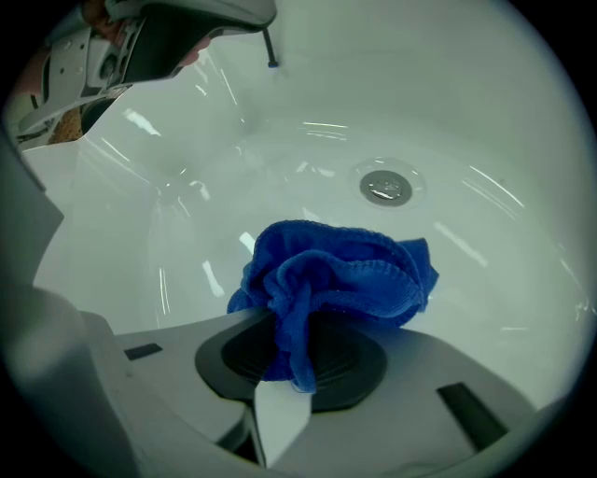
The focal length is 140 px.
Give me the range from the camera to the spot at pixel (x=304, y=356).
Answer:
0.086 m
Need to know the nearer one: the spot at pixel (x=238, y=326) or the spot at pixel (x=306, y=363).
Answer:
the spot at pixel (x=238, y=326)
For this image, determine the depth of the spot at pixel (x=268, y=315).
Answer:
0.081 m
Need to know the nearer one: the spot at pixel (x=357, y=318) or the spot at pixel (x=213, y=353).
Answer:
the spot at pixel (x=213, y=353)
What's the range from the camera to the spot at pixel (x=359, y=320)?
Answer:
0.075 m
In three-dimensional space, how far apart are the spot at pixel (x=238, y=326) and the spot at pixel (x=213, y=353)?
Answer:
0.022 m
I need the actual distance from the spot at pixel (x=268, y=315) to the spot at pixel (x=357, y=318), not the on-screen one.
Answer:
0.057 m
